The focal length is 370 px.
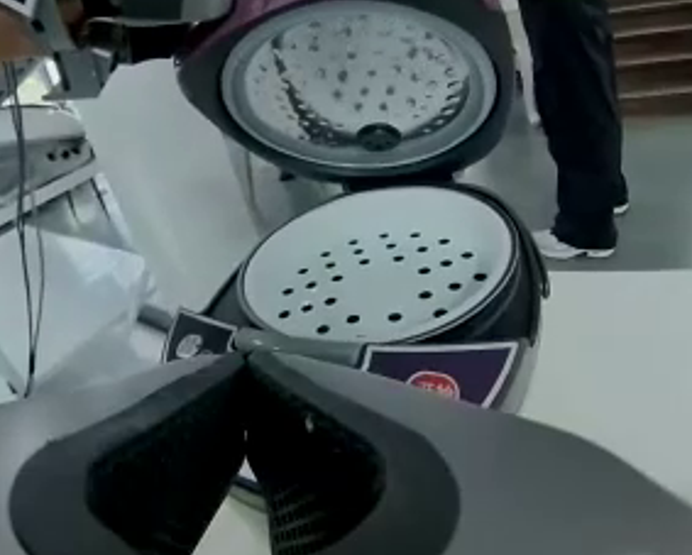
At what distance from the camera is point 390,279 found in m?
0.355

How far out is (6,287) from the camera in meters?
1.166

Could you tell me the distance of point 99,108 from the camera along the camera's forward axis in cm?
61.3

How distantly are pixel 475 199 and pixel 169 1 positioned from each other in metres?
0.309

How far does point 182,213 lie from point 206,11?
65.1 centimetres

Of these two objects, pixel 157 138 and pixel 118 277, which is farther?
pixel 118 277

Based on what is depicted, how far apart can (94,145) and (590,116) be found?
1354mm

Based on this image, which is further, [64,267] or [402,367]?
[64,267]

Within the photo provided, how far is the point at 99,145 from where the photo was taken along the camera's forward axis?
695 mm

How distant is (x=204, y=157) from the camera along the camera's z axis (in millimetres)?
800

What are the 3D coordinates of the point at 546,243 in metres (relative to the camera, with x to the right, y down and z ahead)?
(0.699, -0.091, 1.280)

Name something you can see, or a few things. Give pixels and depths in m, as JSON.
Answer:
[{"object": "rice cooker", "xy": [390, 284], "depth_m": 0.348}]

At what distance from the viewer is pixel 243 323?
286 millimetres

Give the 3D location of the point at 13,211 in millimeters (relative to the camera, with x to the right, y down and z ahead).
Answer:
(-744, -108, 616)

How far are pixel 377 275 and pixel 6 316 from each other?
4.498 feet

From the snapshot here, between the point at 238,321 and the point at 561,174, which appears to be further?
the point at 561,174

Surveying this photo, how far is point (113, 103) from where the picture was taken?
1.922 ft

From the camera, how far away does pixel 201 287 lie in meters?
0.864
